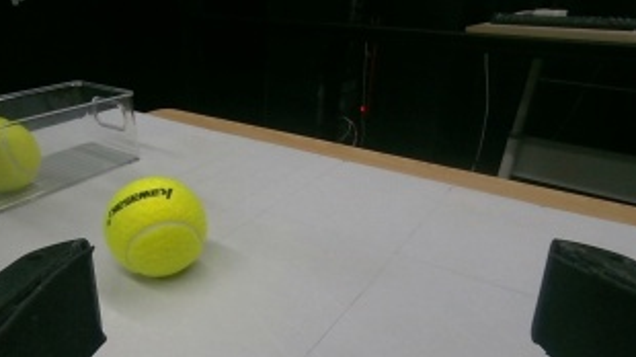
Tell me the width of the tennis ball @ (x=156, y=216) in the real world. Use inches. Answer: 2.4 inches
